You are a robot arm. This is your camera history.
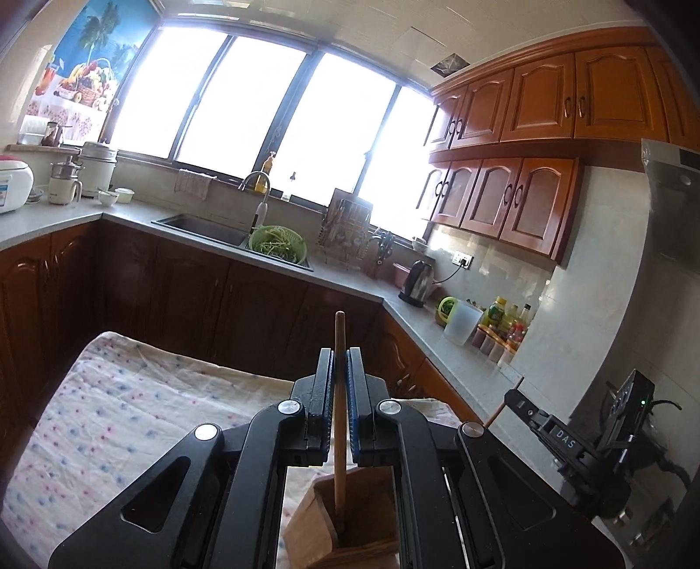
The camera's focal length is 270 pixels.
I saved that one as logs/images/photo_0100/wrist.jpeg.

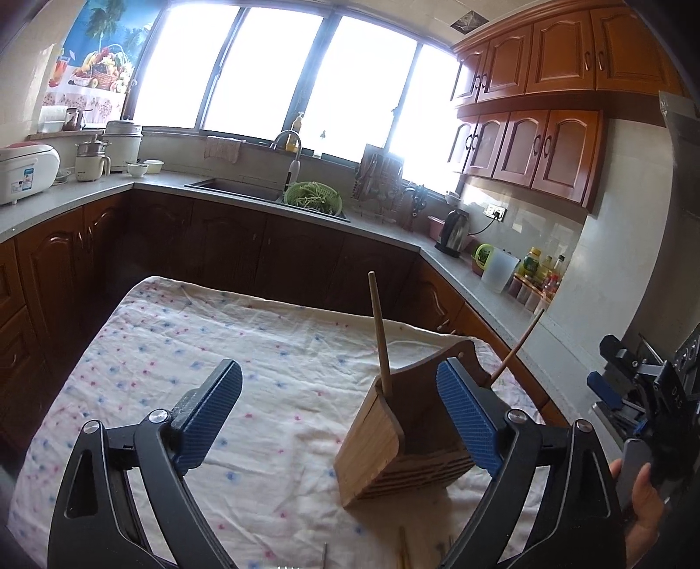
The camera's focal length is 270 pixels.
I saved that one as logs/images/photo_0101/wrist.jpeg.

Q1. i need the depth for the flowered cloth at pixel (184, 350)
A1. 1 foot.

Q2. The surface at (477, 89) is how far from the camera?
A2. 3 feet.

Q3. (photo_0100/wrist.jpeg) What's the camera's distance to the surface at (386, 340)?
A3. 4 feet.

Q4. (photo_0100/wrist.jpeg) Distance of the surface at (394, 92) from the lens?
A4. 5 feet.

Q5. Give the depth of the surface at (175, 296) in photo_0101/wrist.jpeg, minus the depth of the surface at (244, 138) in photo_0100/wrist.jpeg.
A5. -4 feet.

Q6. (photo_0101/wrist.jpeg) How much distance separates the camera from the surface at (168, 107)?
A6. 4 feet.

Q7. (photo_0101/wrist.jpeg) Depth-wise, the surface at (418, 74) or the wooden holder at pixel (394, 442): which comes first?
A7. The wooden holder at pixel (394, 442).

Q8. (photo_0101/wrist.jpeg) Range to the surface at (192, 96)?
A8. 4 feet.

